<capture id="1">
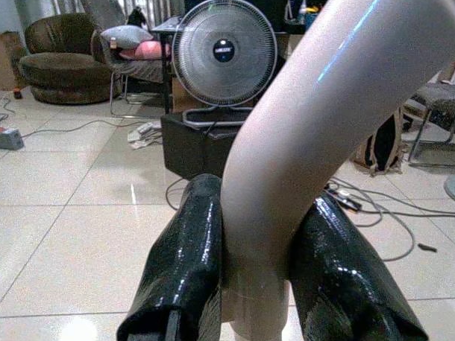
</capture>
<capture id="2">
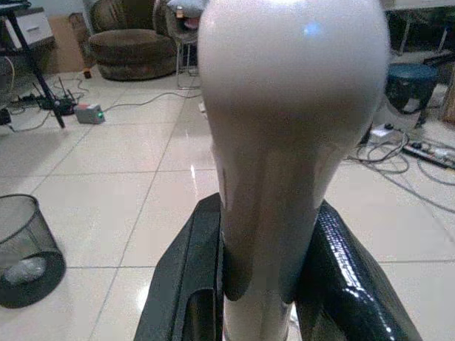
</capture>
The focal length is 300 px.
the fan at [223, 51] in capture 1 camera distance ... 120 centimetres.
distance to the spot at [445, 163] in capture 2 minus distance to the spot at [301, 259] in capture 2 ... 115 centimetres.
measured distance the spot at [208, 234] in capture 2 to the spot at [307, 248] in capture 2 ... 2 centimetres.
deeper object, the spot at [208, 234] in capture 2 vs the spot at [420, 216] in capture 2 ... The spot at [420, 216] in capture 2.
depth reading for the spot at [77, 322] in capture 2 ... 81 centimetres.
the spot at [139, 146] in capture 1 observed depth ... 175 centimetres.
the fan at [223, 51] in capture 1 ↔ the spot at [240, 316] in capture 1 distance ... 123 centimetres.
